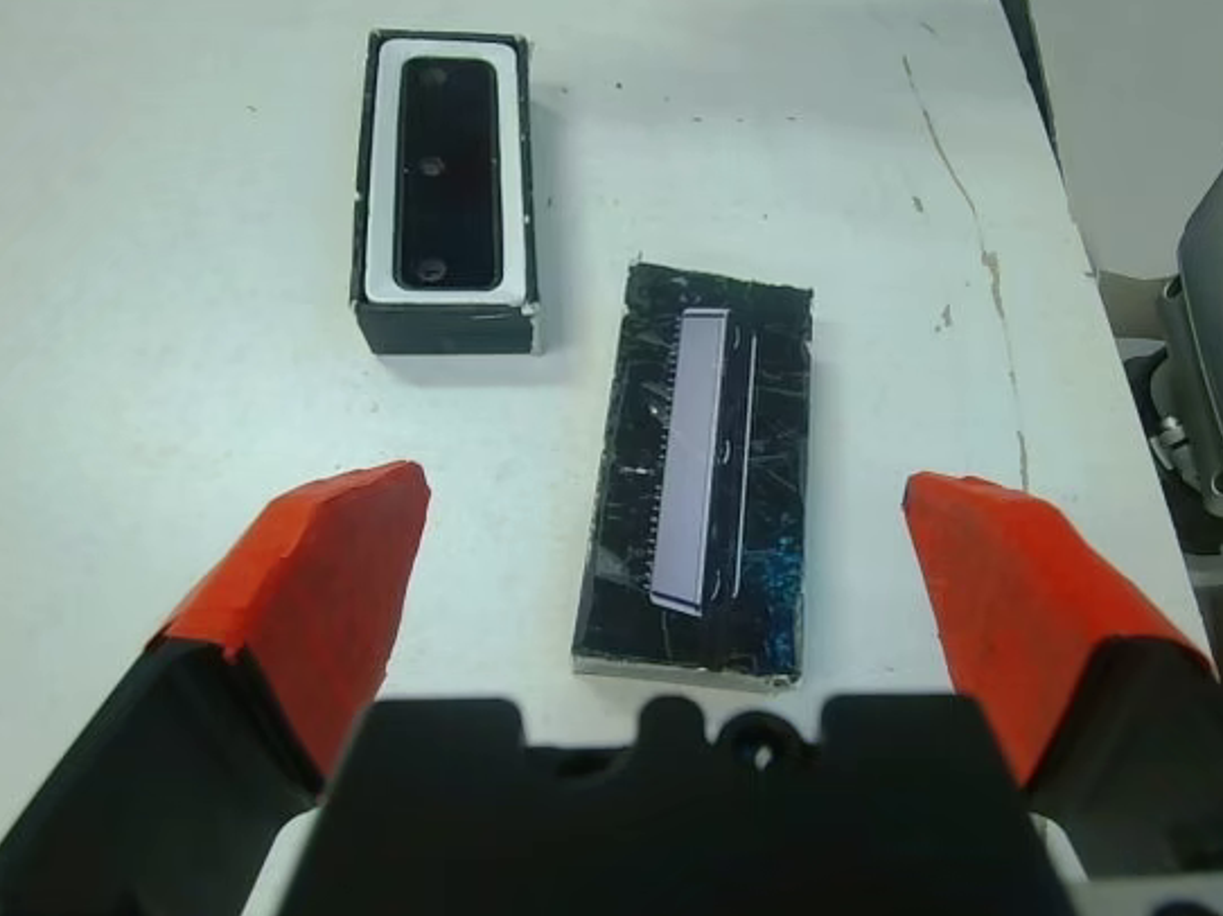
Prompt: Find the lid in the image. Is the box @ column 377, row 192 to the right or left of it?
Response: Left

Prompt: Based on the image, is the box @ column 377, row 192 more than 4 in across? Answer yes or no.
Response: No

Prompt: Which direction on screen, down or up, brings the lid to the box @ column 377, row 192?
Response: Up

